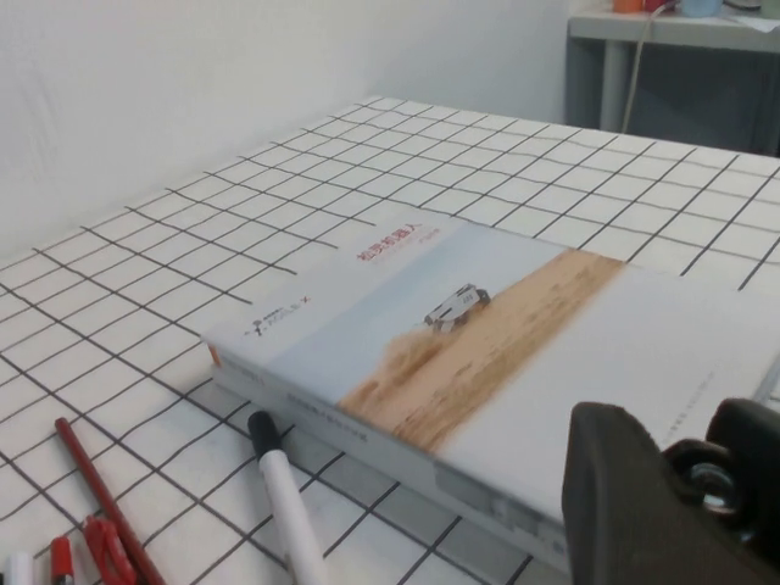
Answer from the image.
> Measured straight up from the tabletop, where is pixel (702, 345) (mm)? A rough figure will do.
34 millimetres
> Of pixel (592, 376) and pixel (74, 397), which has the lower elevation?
pixel (74, 397)
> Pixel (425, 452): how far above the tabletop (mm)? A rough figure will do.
34 millimetres
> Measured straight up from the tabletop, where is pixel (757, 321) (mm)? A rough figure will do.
35 millimetres
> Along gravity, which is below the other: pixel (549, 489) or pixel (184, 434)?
pixel (184, 434)
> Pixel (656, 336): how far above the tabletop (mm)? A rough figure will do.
35 millimetres
